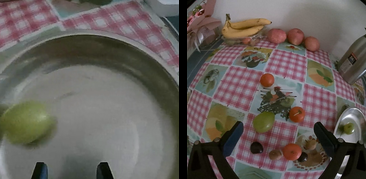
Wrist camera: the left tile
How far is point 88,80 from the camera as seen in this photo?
21.6 centimetres

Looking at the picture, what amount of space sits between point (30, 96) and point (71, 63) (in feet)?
0.19

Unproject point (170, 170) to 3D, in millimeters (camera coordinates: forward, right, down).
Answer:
(174, 85, 79)

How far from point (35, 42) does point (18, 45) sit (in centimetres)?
4.8

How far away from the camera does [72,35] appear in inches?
8.01

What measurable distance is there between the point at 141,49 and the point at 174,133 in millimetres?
94

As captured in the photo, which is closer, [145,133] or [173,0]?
[145,133]

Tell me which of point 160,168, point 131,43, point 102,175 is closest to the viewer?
point 102,175

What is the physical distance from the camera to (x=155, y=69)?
0.20 metres

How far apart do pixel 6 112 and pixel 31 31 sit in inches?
4.84

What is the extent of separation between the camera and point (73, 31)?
0.20 metres

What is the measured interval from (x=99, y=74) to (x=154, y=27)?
0.376ft

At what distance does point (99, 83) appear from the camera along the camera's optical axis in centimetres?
21.5

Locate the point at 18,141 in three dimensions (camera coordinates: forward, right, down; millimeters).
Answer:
(176, -69, 50)

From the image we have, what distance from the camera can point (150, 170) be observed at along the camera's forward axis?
18.0 centimetres

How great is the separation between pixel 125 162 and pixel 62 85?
0.351ft

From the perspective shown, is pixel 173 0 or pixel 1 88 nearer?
pixel 1 88

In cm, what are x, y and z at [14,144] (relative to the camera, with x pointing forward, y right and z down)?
(18.5, -7.9, 5.6)

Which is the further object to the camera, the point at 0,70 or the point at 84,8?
the point at 84,8

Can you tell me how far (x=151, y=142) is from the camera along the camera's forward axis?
0.19 meters

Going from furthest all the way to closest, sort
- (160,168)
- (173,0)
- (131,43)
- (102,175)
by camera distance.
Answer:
1. (173,0)
2. (131,43)
3. (160,168)
4. (102,175)

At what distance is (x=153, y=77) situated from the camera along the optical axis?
20.3 centimetres

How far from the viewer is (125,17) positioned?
0.844 feet
